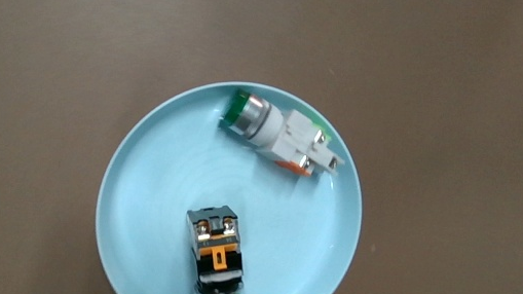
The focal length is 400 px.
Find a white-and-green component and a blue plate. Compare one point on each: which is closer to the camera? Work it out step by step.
White-and-green component: at (282, 135), depth ≈ 24.7 cm
Blue plate: at (147, 224), depth ≈ 27.5 cm
Compare the depths: 24.7 < 27.5
Answer: white-and-green component
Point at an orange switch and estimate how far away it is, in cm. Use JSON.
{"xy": [217, 260], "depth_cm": 25.3}
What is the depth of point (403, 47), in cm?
29.1
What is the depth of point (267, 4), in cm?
26.7
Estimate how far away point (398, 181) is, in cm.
30.9
